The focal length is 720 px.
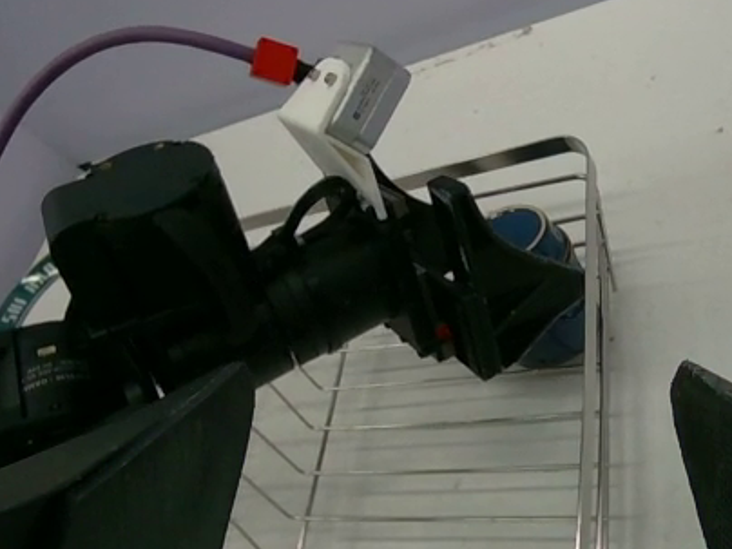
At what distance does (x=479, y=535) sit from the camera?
0.410 meters

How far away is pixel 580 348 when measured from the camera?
0.395m

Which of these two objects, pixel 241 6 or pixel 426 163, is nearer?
pixel 426 163

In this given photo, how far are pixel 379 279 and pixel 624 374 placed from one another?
0.613ft

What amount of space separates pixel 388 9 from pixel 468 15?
8.0 cm

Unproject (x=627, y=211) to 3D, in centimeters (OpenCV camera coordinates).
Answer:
(18.0, -4.4, 47.3)

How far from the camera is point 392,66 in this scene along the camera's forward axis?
0.304 meters

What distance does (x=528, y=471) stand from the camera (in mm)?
413

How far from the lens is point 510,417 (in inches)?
17.32

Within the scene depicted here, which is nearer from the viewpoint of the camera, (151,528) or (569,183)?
(151,528)

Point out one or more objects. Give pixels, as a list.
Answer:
- rack [595,464]

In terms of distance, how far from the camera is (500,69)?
636mm

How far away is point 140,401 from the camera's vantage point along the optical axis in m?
0.285

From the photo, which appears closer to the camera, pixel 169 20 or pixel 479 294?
pixel 479 294

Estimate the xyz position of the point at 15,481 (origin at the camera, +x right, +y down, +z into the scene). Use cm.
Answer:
(-4.1, 2.5, 9.1)

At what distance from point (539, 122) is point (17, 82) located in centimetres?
68.0

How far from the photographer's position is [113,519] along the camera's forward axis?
0.096 metres

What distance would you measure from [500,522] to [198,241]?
0.249 metres
